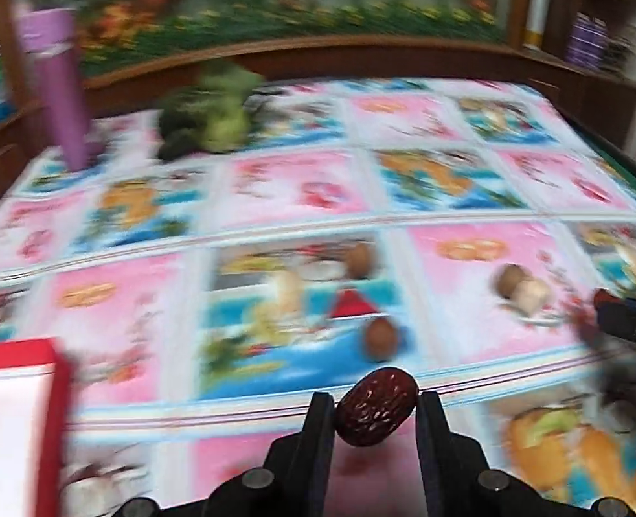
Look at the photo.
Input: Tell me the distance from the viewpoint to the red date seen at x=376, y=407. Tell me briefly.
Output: Around 10.7 centimetres.
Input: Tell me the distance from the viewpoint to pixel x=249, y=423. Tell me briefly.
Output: Around 18.2 centimetres.
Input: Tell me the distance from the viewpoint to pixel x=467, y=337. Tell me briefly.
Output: Around 21.5 centimetres.
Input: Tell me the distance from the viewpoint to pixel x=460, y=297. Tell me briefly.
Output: Around 24.0 centimetres.
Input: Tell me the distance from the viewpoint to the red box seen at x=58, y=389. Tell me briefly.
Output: Around 18.1 centimetres.
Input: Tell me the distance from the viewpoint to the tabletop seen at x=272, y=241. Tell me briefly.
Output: Around 29.0 centimetres.
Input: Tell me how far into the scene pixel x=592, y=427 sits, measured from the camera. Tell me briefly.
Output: Maybe 16.0 centimetres.
